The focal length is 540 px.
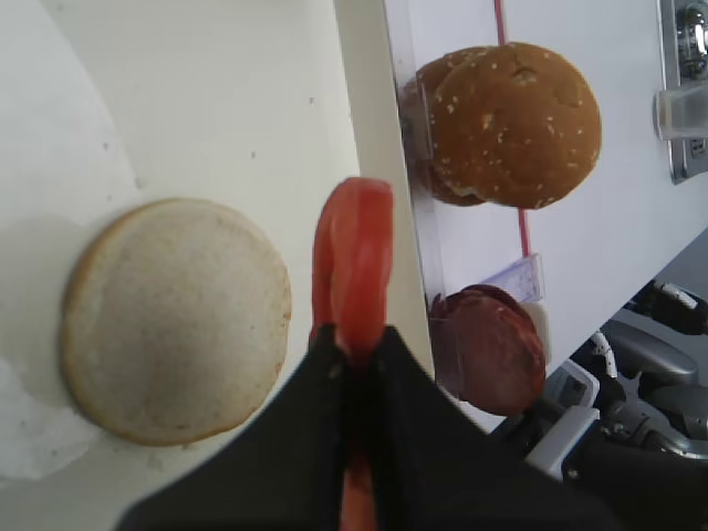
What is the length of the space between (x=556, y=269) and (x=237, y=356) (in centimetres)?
34.9

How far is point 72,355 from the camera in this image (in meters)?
0.166

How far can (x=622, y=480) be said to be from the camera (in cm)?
40.4

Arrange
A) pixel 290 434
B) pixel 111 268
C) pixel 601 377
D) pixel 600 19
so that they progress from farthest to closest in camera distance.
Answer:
1. pixel 601 377
2. pixel 600 19
3. pixel 111 268
4. pixel 290 434

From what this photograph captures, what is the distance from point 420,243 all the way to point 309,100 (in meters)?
0.091

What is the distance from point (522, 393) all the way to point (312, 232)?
13.3 cm

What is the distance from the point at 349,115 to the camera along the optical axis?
27.8 cm

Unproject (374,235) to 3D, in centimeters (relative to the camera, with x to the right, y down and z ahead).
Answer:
(0.4, -0.1, 10.6)

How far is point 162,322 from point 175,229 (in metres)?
0.032

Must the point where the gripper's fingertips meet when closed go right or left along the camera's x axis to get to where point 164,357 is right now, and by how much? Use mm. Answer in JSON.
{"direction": "left", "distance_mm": 66}

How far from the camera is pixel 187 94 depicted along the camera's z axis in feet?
0.687

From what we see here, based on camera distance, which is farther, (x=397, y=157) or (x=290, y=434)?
(x=397, y=157)

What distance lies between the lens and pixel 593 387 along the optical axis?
75.5 cm

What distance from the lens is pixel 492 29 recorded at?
402 millimetres

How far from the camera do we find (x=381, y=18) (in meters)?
0.265

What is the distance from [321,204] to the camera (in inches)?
10.25

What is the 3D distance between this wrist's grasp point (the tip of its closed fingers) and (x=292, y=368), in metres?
0.131

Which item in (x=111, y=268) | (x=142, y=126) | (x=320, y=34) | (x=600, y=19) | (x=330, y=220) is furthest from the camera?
(x=600, y=19)

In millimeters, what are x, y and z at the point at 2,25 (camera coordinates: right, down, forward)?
(-107, -64, 165)

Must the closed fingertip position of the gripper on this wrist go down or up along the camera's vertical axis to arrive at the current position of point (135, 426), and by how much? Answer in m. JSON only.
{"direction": "down", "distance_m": 0.032}

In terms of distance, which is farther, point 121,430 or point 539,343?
point 539,343

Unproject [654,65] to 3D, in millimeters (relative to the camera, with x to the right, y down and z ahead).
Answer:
(402, -234, 736)

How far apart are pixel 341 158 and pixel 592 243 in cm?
36.6

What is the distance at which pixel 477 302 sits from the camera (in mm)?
283

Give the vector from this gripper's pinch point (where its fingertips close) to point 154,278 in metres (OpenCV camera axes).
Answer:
(-0.069, -0.015, 0.061)

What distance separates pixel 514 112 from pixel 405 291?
10.5cm

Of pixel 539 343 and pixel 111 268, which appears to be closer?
pixel 111 268
